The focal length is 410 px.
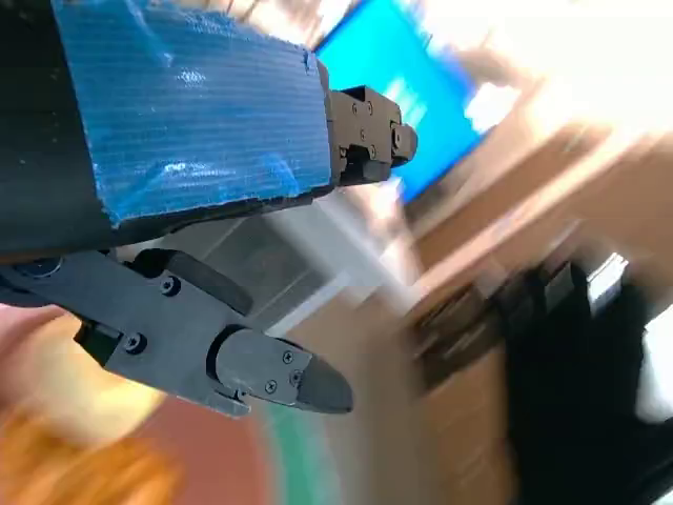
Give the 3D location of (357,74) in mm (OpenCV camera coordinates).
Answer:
(56, -464, 1053)

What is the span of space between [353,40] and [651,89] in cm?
334.2

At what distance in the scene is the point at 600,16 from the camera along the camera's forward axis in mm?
3027

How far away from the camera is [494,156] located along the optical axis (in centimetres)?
399.9

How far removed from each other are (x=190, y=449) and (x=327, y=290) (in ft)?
3.241

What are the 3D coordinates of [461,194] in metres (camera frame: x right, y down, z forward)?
(1.272, -0.617, 4.168)

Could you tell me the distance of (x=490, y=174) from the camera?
160.65 inches

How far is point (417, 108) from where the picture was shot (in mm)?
1165

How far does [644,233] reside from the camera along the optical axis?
7.960 ft

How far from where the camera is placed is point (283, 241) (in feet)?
3.904

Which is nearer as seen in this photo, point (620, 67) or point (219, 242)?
point (219, 242)

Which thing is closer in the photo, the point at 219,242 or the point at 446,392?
the point at 219,242

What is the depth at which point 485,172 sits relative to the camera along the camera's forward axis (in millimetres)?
4063

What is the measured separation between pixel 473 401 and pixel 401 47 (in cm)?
194.5

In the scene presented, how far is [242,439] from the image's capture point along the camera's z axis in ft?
0.947

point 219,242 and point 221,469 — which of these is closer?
point 221,469

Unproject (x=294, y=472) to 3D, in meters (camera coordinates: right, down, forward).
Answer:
(-0.043, 0.232, 0.436)

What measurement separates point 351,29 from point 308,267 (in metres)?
0.642

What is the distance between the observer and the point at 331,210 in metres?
1.117

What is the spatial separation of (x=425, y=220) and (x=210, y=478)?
406.5 cm

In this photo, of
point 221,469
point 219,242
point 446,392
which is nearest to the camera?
point 221,469

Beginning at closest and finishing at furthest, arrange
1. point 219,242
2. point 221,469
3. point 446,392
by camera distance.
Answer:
point 221,469, point 219,242, point 446,392

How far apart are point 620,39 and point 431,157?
2.916 metres
